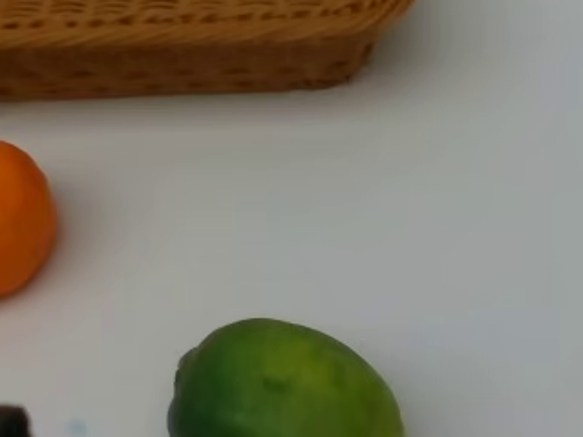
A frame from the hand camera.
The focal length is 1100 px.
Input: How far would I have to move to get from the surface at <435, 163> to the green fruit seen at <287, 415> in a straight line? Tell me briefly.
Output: I'd say 186 mm.
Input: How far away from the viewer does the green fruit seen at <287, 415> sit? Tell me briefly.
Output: Roughly 366 mm.
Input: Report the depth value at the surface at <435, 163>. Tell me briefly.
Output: It's 513 mm away.
